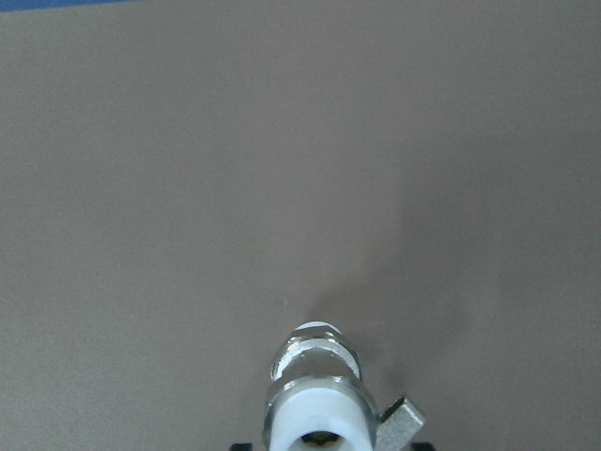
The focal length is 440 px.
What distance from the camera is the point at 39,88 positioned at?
8.70 inches

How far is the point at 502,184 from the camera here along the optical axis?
0.220 m

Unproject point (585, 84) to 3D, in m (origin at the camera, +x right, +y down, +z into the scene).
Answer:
(0.141, -0.071, 0.214)

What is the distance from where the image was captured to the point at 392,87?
217mm

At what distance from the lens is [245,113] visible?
22.0 cm

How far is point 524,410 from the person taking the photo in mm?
230

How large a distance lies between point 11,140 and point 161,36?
94 millimetres

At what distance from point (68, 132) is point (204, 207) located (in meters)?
0.079

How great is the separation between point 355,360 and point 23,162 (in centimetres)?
19.7

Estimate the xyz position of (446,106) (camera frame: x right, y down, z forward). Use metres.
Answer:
(0.073, -0.060, 0.217)

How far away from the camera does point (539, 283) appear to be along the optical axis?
0.734ft

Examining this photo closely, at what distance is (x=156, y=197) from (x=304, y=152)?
0.262 feet

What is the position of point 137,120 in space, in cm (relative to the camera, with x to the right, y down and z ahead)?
(-8.3, -5.4, 22.1)

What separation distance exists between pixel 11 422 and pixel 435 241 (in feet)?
0.820

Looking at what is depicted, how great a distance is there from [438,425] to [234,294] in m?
0.129

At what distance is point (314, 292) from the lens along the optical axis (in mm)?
227

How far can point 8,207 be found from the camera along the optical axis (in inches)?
8.95

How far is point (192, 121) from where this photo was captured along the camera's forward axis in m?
0.221
